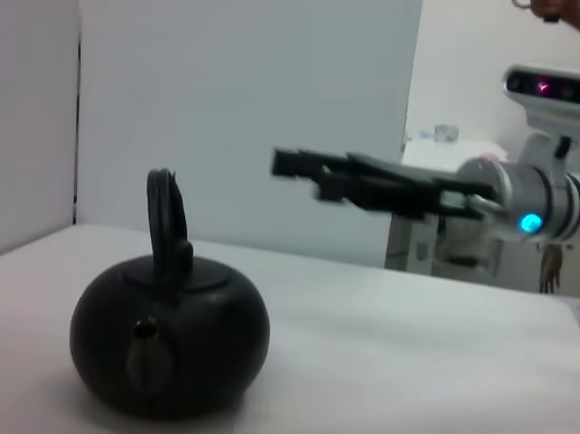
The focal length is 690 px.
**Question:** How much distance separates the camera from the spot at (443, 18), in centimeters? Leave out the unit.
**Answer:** 253.9

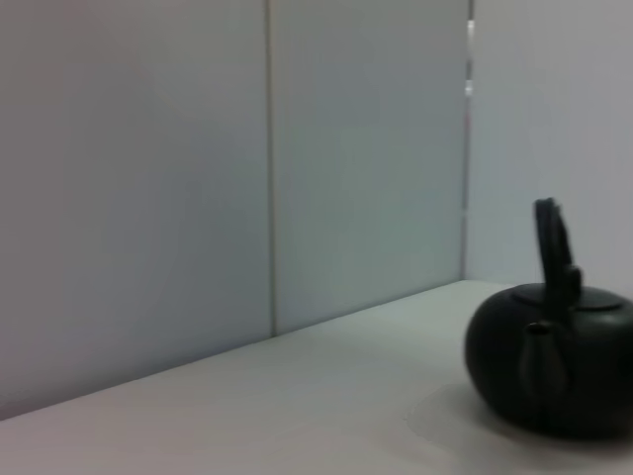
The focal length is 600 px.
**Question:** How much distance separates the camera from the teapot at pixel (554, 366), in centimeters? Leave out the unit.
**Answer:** 34.7

